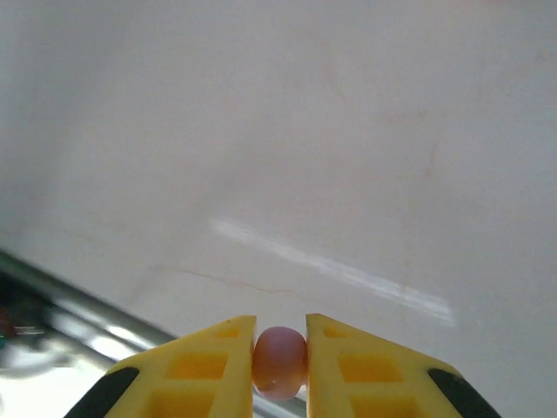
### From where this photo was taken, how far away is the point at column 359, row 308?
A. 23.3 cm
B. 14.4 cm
A. 23.3 cm

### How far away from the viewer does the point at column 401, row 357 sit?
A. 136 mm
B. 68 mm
B. 68 mm

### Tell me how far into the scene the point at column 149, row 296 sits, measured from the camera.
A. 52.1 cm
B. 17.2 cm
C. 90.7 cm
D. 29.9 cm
D. 29.9 cm

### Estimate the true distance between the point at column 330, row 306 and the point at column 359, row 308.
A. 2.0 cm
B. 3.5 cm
A. 2.0 cm

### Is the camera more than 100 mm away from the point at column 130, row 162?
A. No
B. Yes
B. Yes

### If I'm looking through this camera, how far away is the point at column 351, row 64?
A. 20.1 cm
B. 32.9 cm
A. 20.1 cm

